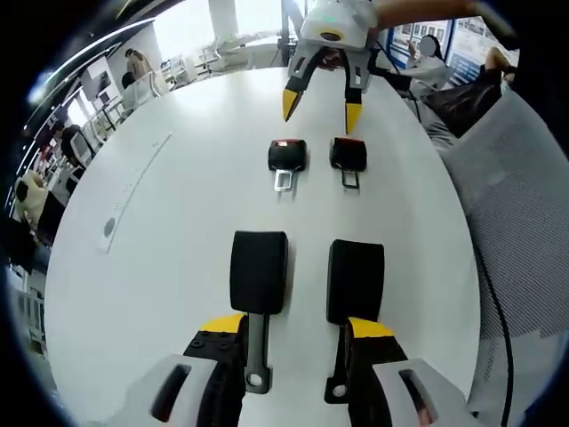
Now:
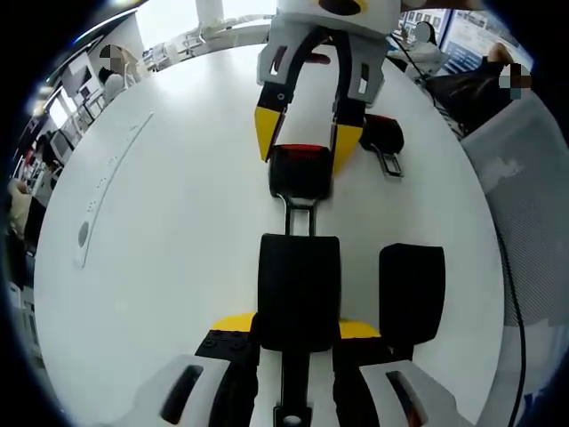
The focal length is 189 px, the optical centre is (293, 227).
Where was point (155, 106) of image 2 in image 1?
[175, 121]
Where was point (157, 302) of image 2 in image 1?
[166, 270]
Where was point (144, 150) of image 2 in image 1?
[166, 160]
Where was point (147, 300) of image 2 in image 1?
[158, 268]
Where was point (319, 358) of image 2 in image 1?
[277, 321]
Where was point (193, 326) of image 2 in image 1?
[189, 288]
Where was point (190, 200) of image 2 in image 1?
[200, 200]
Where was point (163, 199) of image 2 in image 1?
[179, 198]
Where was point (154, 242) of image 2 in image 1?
[170, 228]
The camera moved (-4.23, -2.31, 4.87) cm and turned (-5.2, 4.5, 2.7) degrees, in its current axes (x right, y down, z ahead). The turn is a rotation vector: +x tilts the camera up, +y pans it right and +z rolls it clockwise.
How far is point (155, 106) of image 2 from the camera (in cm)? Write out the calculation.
Match in image 1: (175, 121)
Lens distortion: too large to triangulate
Estimated depth ≈ 23.4 cm
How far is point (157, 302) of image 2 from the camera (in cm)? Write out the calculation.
Match in image 1: (166, 270)
Lens distortion: too large to triangulate
Estimated depth ≈ 12.1 cm
